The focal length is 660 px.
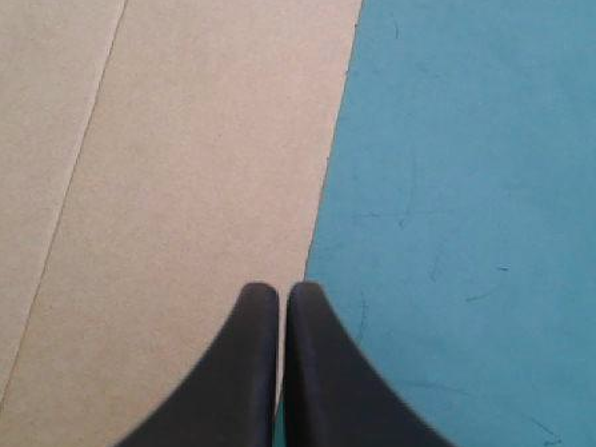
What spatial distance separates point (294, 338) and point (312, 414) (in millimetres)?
21

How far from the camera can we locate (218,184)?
261 millimetres

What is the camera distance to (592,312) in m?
0.267

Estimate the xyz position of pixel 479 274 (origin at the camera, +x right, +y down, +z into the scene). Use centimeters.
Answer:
(7.1, 1.9, 26.5)

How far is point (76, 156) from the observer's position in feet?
0.848

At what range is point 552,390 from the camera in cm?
26.1

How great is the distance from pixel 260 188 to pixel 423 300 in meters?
0.077

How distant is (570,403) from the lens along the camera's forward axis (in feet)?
0.857

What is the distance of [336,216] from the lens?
26.4 centimetres

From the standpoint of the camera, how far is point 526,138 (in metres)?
0.275

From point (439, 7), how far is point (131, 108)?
139 millimetres

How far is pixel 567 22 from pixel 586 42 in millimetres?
12

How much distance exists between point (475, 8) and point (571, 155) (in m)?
0.074

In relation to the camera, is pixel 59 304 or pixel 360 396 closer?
pixel 360 396

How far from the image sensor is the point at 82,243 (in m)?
0.254

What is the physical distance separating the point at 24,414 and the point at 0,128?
0.109 metres

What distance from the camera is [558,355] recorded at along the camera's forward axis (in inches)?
10.37

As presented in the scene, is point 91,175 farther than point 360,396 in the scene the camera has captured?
Yes

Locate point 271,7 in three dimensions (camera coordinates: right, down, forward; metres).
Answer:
(-0.011, -0.092, 0.274)

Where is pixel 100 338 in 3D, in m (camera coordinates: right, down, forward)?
(-0.074, 0.042, 0.250)
